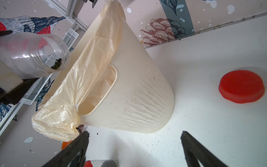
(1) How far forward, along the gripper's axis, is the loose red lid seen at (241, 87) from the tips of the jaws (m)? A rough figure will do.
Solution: Something like 0.12 m.
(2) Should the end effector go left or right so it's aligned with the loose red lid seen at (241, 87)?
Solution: right
